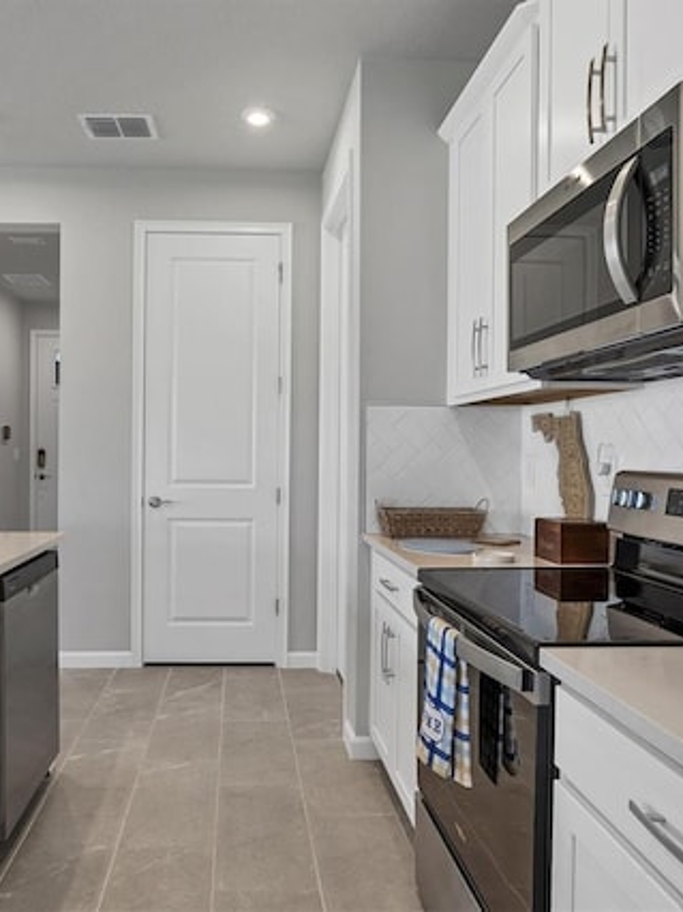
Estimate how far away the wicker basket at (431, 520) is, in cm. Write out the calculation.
Opposite edges: (378, 521), (485, 523)
Actual span ≈ 37.8 cm
Span in the image = √((485 - 378)² + (523 - 521)²) = 107 px
Focal length ≈ 760 px
Depth = focal length · actual span / span in the image = 760 · 37.8 / 107 = 268.5 cm
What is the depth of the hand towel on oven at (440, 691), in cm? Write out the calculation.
Opposite edges: (440, 617), (444, 779)
Actual span ≈ 33.9 cm
Span in the image = √((444 - 440)² + (779 - 617)²) = 162 px
Depth = focal length · actual span / span in the image = 760 · 33.9 / 162 = 159.0 cm
